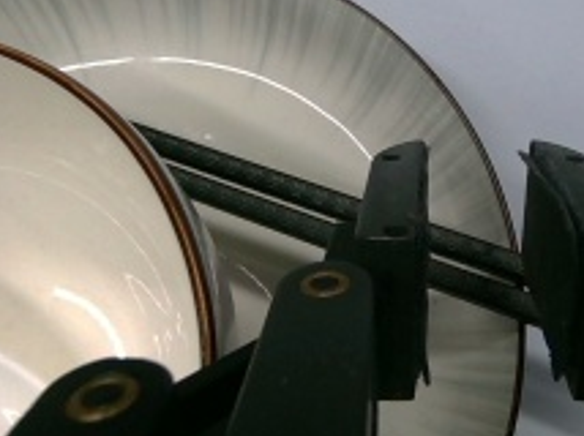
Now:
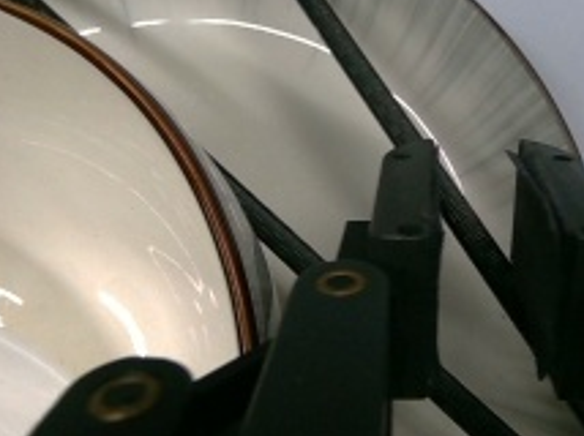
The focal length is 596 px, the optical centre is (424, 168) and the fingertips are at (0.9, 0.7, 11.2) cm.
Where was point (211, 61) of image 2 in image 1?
[157, 94]
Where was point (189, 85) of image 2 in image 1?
[139, 117]
